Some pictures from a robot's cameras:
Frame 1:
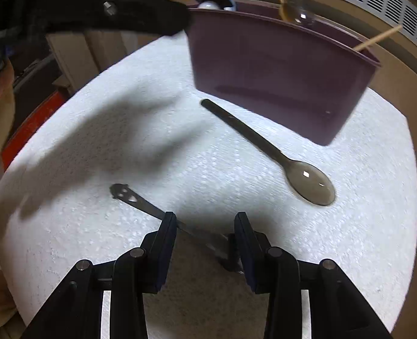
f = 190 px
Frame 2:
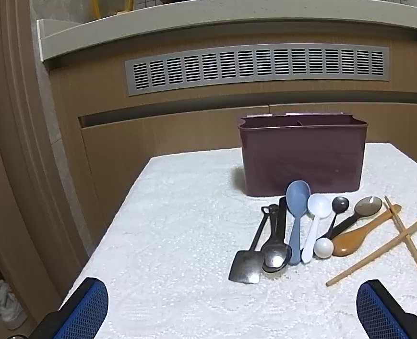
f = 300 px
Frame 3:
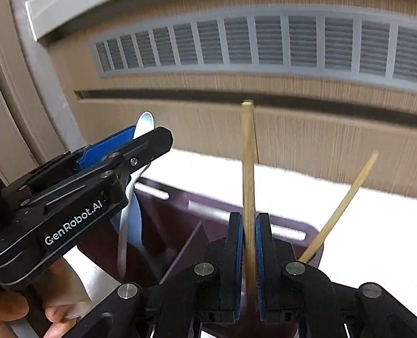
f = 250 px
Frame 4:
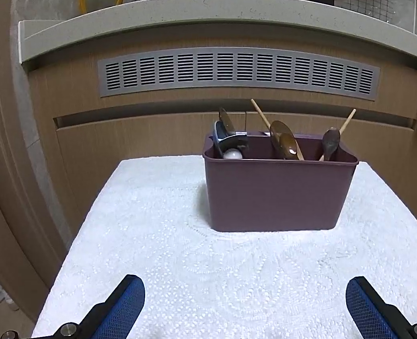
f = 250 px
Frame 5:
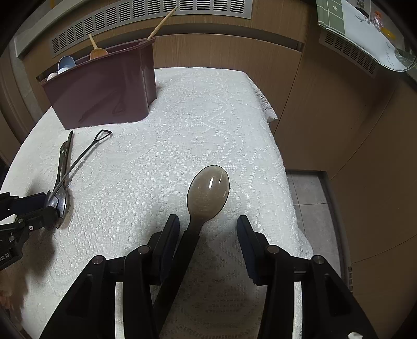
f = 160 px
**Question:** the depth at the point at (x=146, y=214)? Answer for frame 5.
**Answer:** It's 5.1 in away.

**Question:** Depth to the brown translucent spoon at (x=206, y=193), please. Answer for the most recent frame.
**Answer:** Roughly 5.1 in.

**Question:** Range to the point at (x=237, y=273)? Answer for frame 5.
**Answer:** Roughly 4.1 in from the viewpoint.

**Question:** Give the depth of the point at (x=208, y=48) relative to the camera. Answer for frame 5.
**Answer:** Estimated at 11.7 in.

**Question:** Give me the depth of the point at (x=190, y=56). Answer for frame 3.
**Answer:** 11.8 in or so.

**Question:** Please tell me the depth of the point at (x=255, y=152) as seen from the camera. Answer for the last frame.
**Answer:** 6.9 in, roughly.

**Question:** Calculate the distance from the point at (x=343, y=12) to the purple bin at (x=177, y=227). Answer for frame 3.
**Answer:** ~10.2 in

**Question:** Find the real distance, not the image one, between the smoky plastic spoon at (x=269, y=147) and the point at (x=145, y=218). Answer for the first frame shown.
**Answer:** Around 4.8 in, point to point.

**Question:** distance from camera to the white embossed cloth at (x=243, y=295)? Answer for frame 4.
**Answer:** The camera is 8.9 in from the white embossed cloth at (x=243, y=295).

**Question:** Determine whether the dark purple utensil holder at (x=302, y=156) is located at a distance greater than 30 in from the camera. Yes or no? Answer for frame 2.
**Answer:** no

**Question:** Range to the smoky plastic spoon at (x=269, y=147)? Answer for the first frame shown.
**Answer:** The smoky plastic spoon at (x=269, y=147) sits about 6.4 in away.

